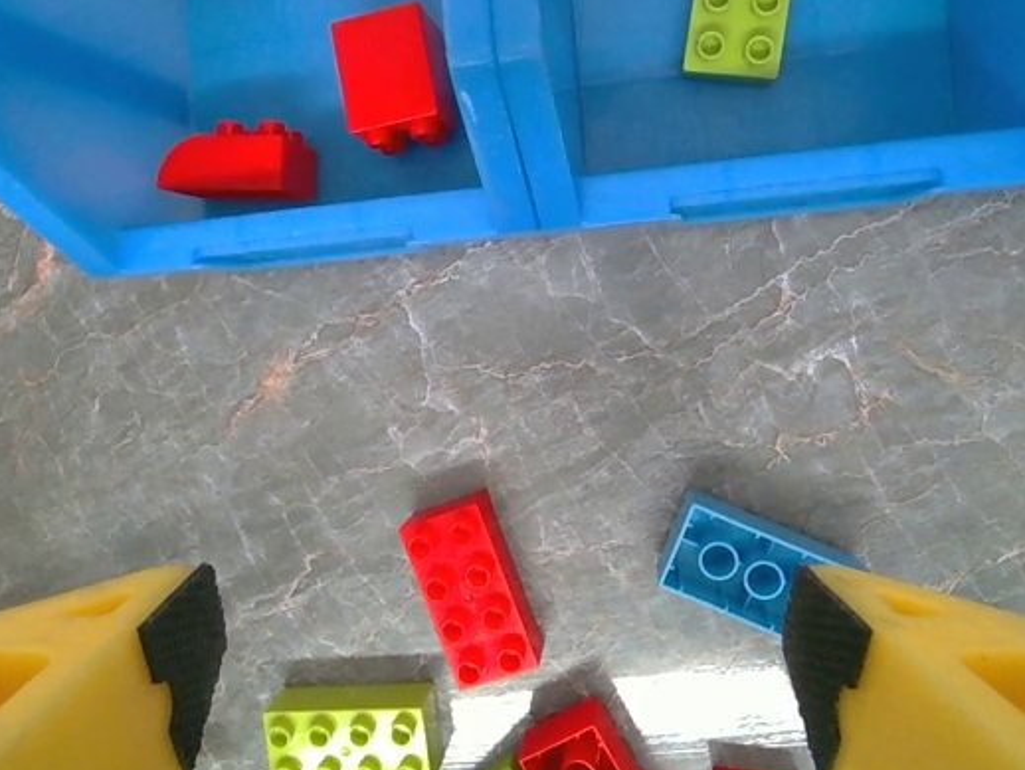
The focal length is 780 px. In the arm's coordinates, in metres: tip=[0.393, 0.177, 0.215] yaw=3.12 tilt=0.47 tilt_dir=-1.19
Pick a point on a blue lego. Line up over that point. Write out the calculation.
Blue lego: pixel (735, 563)
Spot straight below the gripper: (604, 393)
Gap right in the picture: about 0.045 m
Gap up in the picture: about -0.054 m
Picture right, in the arm's axes = (cos(yaw), sin(yaw)) = (cos(3.12), sin(3.12)) = (-1.000, 0.022)
Picture up, in the arm's axes = (-sin(yaw), cos(yaw)) = (-0.022, -1.000)
Move = gap right * picture right + gap up * picture up = 0.045 * (-1.000, 0.022) + (-0.054) * (-0.022, -1.000) = (-0.044, 0.055) m
Goal = tip + move = (0.393, 0.177) + (-0.044, 0.055) = (0.349, 0.232) m
Length of the move = sqrt((-0.044)^2 + 0.055^2) = 0.070 m
Lined up to begin with (within 0.02 m)? 0.070 >= 0.02, so no
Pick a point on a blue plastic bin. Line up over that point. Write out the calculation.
Blue plastic bin: pixel (954, 54)
Spot straight below the gripper: (604, 393)
Gap right in the picture: about 0.117 m
Gap up in the picture: about 0.117 m
Picture right, in the arm's axes = (cos(yaw), sin(yaw)) = (cos(3.12), sin(3.12)) = (-1.000, 0.022)
Picture up, in the arm's axes = (-sin(yaw), cos(yaw)) = (-0.022, -1.000)
Move = gap right * picture right + gap up * picture up = 0.117 * (-1.000, 0.022) + 0.117 * (-0.022, -1.000) = (-0.120, -0.114) m
Goal = tip + move = (0.393, 0.177) + (-0.120, -0.114) = (0.273, 0.063) m
Length of the move = sqrt((-0.120)^2 + (-0.114)^2) = 0.166 m
Lined up to begin with (within 0.02 m)? 0.166 >= 0.02, so no
